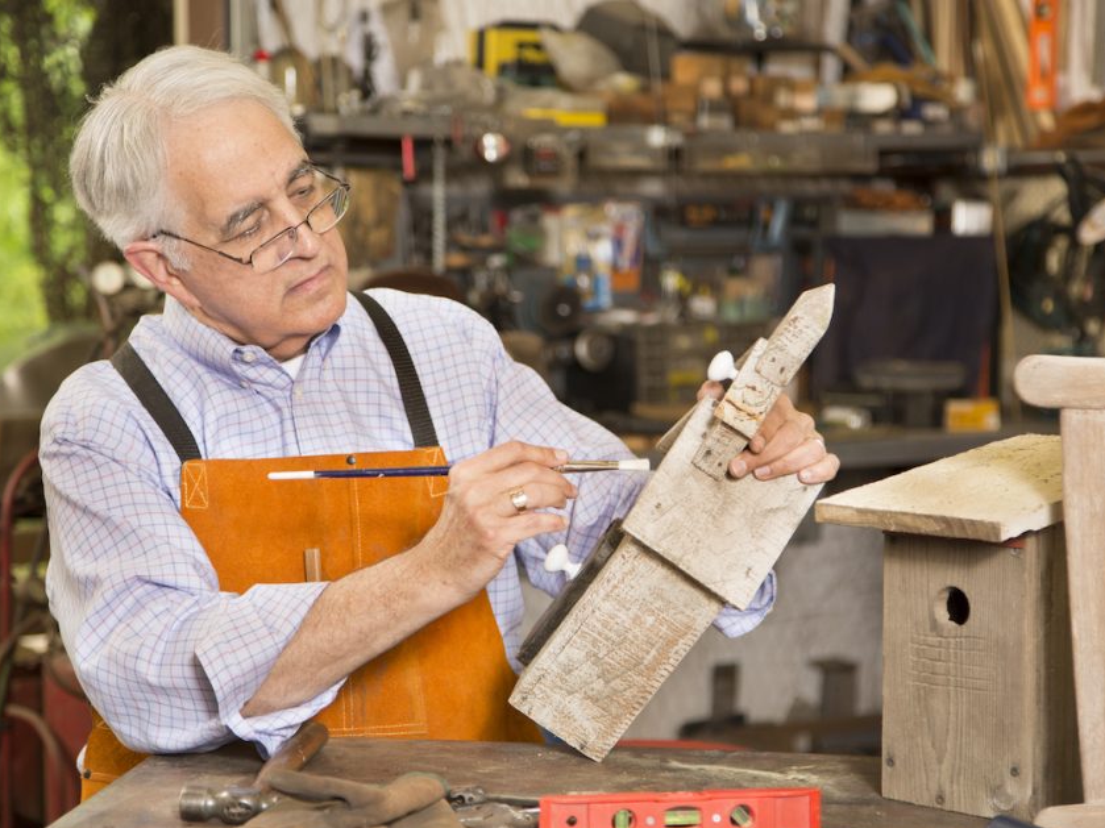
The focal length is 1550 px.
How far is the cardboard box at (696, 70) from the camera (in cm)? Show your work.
Edges: (671, 66), (730, 70)
Actual size parallel to the image plane ≈ 21.5 cm
Size in pixels = sqrt((730 - 671)^2 + (70 - 66)^2) = 59 px
Depth = focal length * actual size / size in pixels = 1550 * 21.5 / 59 = 564.8 cm
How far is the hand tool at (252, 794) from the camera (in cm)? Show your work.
Edges: (178, 815), (329, 737)
Actual size parallel to the image plane ≈ 17.5 cm
Size in pixels = sqrt((329 - 178)^2 + (815 - 737)^2) = 170 px
Depth = focal length * actual size / size in pixels = 1550 * 17.5 / 170 = 159.6 cm
